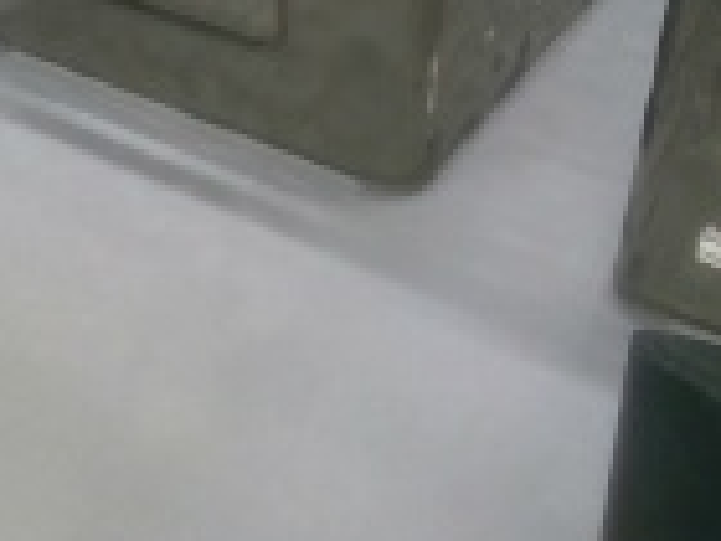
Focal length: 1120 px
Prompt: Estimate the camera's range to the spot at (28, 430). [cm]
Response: 22.3 centimetres

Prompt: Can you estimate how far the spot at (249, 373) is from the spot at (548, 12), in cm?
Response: 13.0 centimetres

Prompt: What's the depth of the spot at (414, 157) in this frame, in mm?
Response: 269 millimetres

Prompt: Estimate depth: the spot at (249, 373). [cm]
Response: 23.6 centimetres

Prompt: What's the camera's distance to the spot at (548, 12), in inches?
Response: 11.9 inches

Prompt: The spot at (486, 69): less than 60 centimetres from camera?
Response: yes

